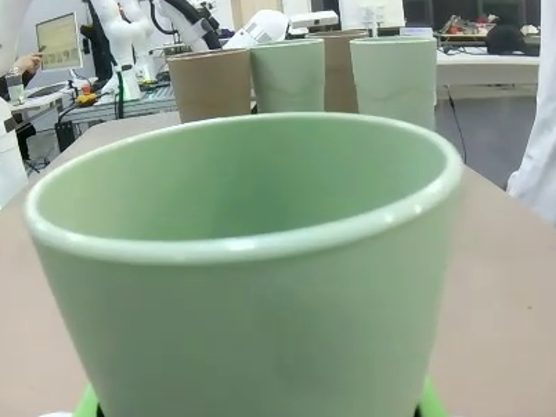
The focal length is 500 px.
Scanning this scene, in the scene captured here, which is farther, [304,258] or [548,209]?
[548,209]

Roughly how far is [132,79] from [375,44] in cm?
231.1

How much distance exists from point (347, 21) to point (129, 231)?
17.515 feet

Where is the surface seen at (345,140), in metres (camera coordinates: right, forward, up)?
(0.017, 0.124, 0.017)

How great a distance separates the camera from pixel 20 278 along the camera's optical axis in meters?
0.410

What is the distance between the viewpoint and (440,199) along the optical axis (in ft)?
0.239

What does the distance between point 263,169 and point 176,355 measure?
7.4cm

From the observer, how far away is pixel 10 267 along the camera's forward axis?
1.426 ft

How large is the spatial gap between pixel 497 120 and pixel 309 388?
12.617ft

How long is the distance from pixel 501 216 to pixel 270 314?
1.454 ft

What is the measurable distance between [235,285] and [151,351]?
18 mm

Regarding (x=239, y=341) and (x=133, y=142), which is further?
(x=133, y=142)

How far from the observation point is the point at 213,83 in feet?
1.584

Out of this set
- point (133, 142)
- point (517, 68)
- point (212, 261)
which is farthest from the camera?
point (517, 68)

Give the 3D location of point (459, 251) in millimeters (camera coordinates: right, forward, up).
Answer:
(151, 392, -35)

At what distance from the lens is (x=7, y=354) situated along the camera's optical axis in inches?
11.98

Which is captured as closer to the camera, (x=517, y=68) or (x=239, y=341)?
(x=239, y=341)

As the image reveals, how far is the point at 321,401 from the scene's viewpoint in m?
0.073

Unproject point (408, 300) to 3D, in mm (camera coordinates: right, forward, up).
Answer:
(20, 74, -14)

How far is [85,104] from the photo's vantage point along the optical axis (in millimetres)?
2361

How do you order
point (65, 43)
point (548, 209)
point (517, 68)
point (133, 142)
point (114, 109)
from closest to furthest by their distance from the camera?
point (133, 142)
point (548, 209)
point (517, 68)
point (114, 109)
point (65, 43)

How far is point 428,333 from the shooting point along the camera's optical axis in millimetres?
84

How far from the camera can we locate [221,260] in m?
0.061
